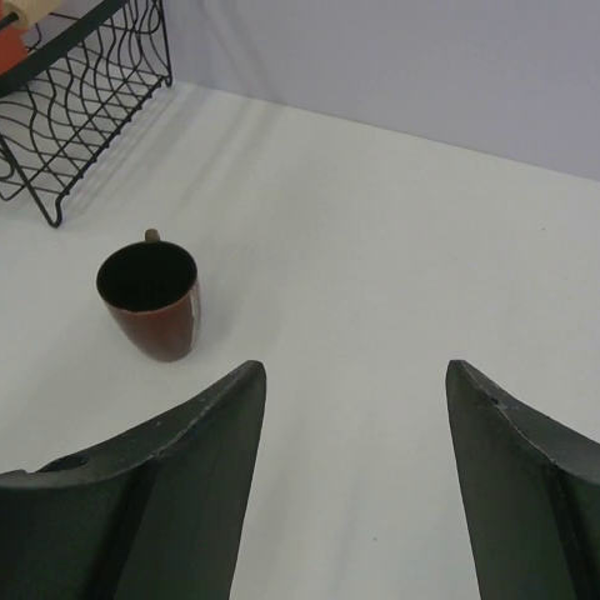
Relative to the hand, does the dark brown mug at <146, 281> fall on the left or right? left
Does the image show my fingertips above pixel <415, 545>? yes
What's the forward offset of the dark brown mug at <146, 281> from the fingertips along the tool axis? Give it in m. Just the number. 0.174
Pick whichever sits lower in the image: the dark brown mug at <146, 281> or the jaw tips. the jaw tips
